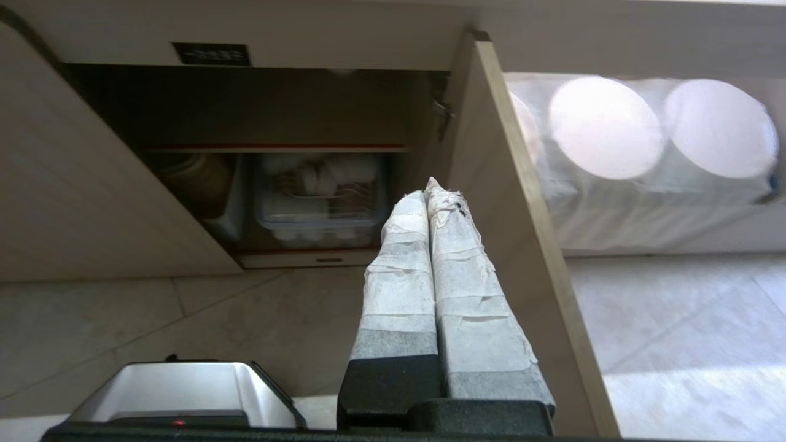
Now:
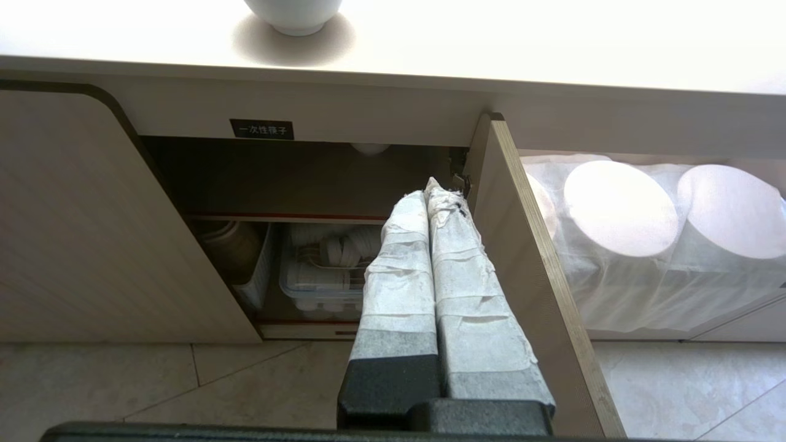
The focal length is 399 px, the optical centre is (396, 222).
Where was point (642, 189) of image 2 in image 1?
[628, 108]
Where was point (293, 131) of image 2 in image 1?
[249, 55]
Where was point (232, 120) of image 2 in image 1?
[174, 44]
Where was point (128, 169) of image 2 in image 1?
[60, 105]
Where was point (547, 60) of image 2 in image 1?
out of view
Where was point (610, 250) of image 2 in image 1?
[591, 174]
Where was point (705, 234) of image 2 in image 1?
[687, 154]
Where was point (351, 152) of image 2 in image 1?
[322, 72]
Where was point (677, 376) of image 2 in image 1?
[643, 287]
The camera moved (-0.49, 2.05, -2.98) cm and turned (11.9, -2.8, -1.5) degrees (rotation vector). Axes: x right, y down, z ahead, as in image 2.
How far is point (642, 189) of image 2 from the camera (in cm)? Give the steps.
In image 1: (628, 108)
Lens distortion: small
Without the rotation = (628, 108) rotated by (-11.9, 2.8, 1.5) degrees = (648, 198)
Disparity in y = 198 - 189 = 9 px, too small to triangulate
Depth by eye: about 89.4 cm
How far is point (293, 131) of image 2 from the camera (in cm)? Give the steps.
In image 1: (249, 55)
Lens distortion: small
Without the rotation = (249, 55) rotated by (-11.9, 2.8, 1.5) degrees = (282, 144)
Disparity in y = 144 - 131 = 13 px
Pixels from centre = 144 - 222 = -78 px
Depth = (focal length * move down - pixels from centre * move ahead) / disparity = (399 * 2.05 - (-78) * (-2.98)) / 13 = (817.95 - 232.44) / 13 = 585.51 / 13 = 45.0 cm
